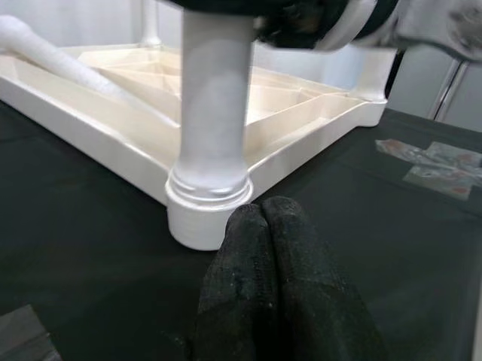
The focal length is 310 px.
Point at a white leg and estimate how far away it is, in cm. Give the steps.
Pixel: (208, 184)
Opposite edges: (202, 250), (227, 15)
Span in the image = √((227 − 202)² + (250 − 15)²) = 236 px
Physical span ≈ 12.1 cm
Depth = focal length × physical span / span in the image = 310 × 12.1 / 236 = 15.9 cm
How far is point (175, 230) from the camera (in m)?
0.18
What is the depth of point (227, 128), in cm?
15.0
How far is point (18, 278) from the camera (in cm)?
15.5
